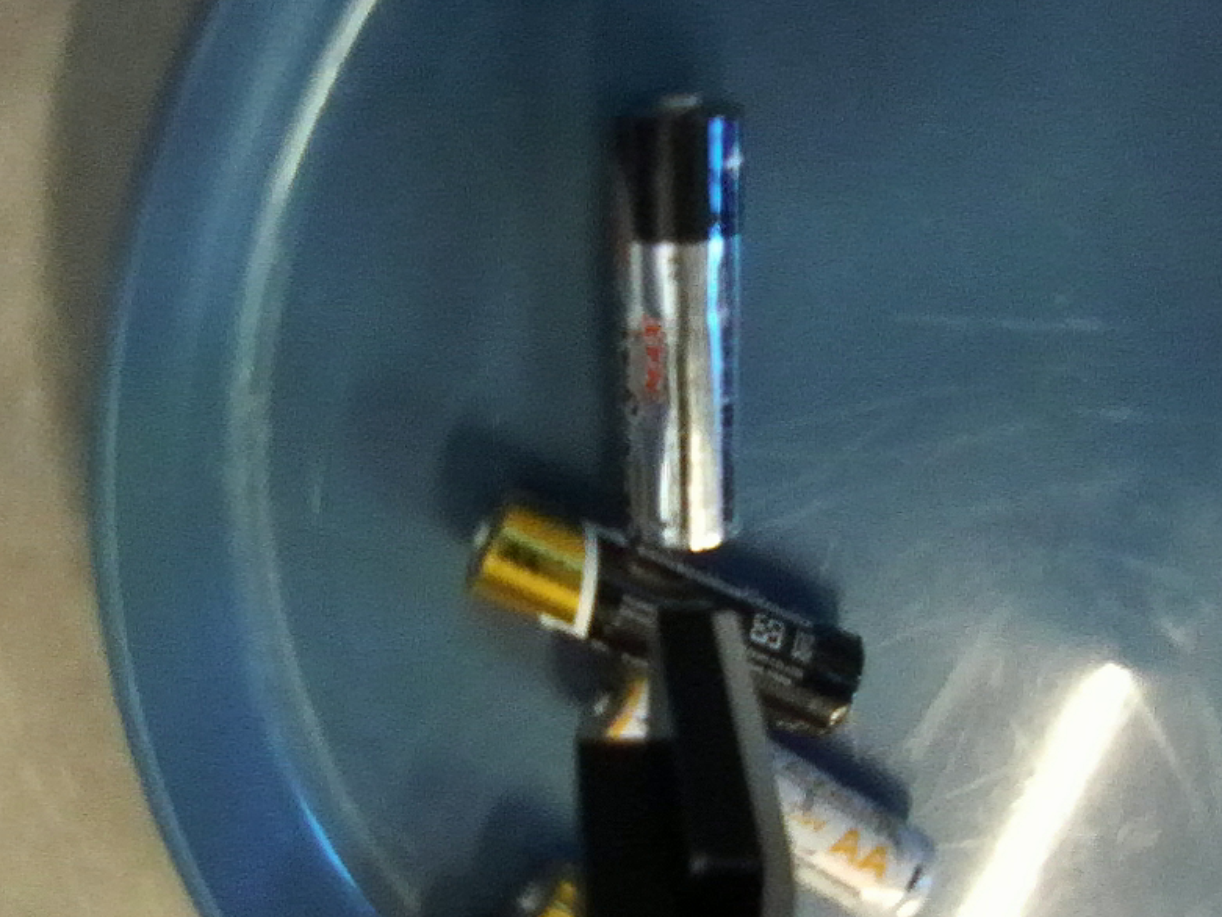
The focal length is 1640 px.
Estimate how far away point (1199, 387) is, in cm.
19.8
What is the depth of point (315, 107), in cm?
18.0
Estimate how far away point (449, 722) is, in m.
0.213
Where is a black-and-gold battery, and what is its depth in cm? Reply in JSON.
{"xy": [548, 571], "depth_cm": 19.2}
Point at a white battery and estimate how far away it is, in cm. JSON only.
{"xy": [862, 844], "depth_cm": 21.2}
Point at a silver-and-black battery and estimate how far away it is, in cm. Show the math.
Pixel: (684, 332)
Endpoints: (669, 548), (676, 97)
Apparent span = √((676 - 669)² + (548 - 97)²) = 451 px
Actual span ≈ 5.1 cm
Distance from the camera = focal length · actual span / apparent span = 1640 · 5.1 / 451 = 18.5 cm
